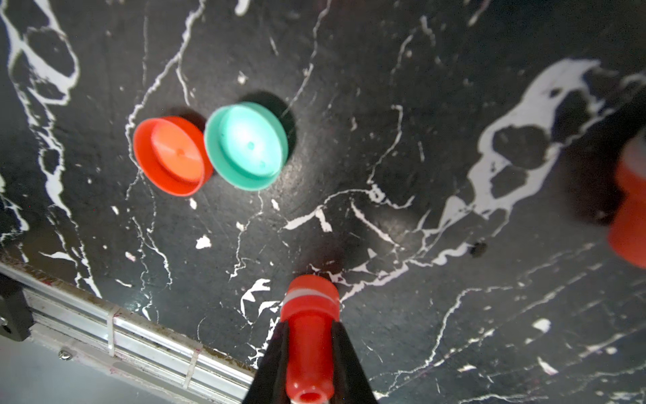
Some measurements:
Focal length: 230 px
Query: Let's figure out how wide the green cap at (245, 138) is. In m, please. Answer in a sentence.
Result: For the green cap at (245, 138), the width is 0.028 m.
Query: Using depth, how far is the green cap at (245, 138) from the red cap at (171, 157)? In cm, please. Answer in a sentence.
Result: The Euclidean distance from the green cap at (245, 138) to the red cap at (171, 157) measures 3.2 cm.
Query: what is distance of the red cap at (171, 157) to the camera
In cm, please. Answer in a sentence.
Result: In this image, the depth of the red cap at (171, 157) is roughly 8.4 cm.
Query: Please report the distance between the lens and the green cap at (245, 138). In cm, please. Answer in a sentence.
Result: In camera coordinates, the green cap at (245, 138) has a depth of 7.5 cm.
